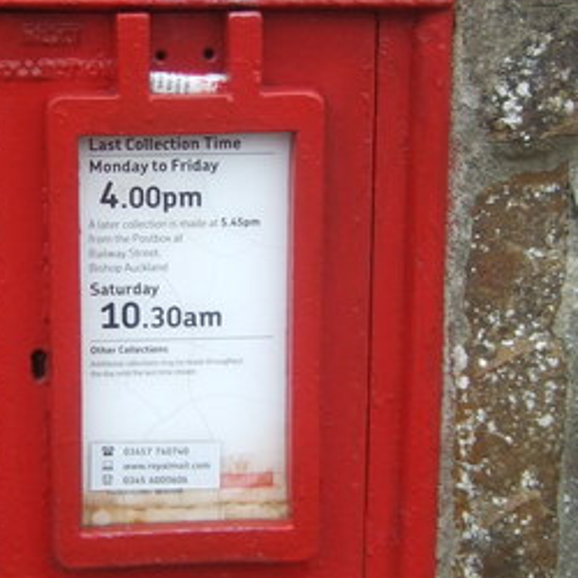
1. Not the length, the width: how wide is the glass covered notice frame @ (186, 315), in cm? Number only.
11.2
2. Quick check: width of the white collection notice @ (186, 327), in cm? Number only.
8.7
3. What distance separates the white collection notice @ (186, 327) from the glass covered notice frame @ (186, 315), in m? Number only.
0.005
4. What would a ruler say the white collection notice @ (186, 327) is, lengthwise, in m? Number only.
0.162
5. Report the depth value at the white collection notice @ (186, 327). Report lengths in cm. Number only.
82.0
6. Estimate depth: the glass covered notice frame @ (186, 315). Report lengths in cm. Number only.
82.0
